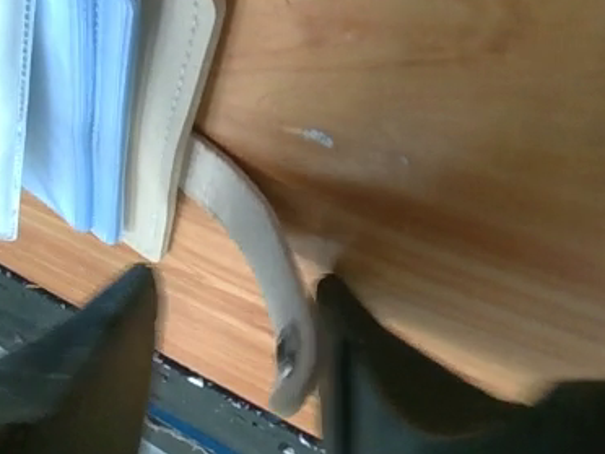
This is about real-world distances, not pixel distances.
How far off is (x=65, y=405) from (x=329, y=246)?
0.236 feet

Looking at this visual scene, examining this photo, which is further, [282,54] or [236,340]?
[236,340]

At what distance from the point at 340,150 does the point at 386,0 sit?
0.104ft

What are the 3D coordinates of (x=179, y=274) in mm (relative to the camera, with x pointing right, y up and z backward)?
(-35, -13, -195)

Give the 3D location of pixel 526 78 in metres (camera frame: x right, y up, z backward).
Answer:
(0.028, 0.018, -0.087)

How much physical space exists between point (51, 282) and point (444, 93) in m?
0.221

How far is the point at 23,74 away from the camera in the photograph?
126 mm

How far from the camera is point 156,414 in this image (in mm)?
323

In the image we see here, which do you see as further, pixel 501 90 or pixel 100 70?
pixel 100 70

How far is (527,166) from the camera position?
0.097 m

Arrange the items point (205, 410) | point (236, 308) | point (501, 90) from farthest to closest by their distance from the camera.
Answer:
point (205, 410) > point (236, 308) > point (501, 90)

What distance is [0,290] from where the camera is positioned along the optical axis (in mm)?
339

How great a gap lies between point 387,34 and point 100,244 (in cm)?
14.6

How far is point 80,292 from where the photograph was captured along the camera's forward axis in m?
0.265

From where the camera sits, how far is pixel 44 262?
262 mm

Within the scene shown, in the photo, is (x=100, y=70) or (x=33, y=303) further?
(x=33, y=303)

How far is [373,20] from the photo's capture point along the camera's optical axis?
93mm

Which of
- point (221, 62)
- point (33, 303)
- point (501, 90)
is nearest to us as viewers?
point (501, 90)

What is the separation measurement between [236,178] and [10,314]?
10.70 inches

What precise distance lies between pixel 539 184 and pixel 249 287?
9.2 centimetres

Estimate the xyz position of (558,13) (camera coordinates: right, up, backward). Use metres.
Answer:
(0.028, 0.024, -0.078)

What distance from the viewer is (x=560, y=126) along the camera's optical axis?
9.0 centimetres

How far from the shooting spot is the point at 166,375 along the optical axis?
0.277 meters
